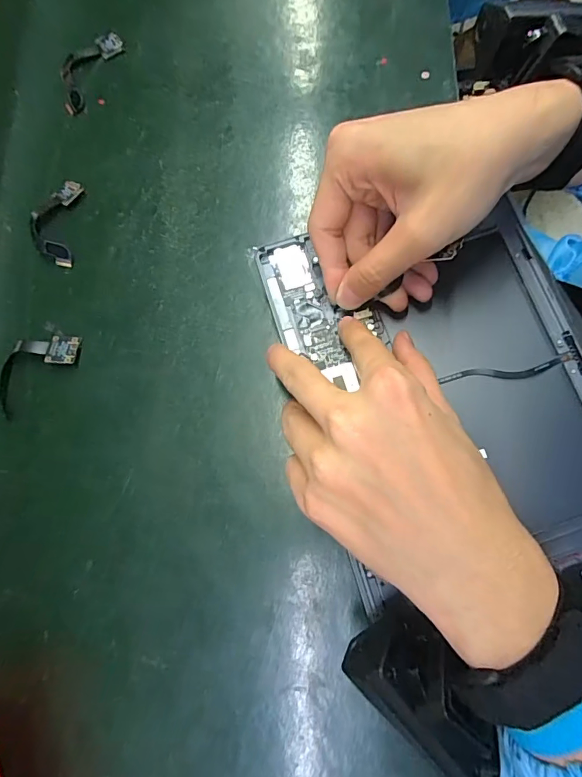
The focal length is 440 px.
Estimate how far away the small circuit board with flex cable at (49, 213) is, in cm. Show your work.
Opposite edges: (70, 180), (56, 266)
True size ≈ 6.3 cm
Size in the image = sqrt((70 - 56)^2 + (266 - 180)^2) = 87 px
Distance = focal length * true size / size in the image = 440 * 6.3 / 87 = 31.9 cm
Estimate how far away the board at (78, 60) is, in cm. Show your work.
Opposite edges: (119, 35), (66, 110)
True size ≈ 7.4 cm
Size in the image = sqrt((119 - 66)^2 + (110 - 35)^2) = 92 px
Distance = focal length * true size / size in the image = 440 * 7.4 / 92 = 35.4 cm
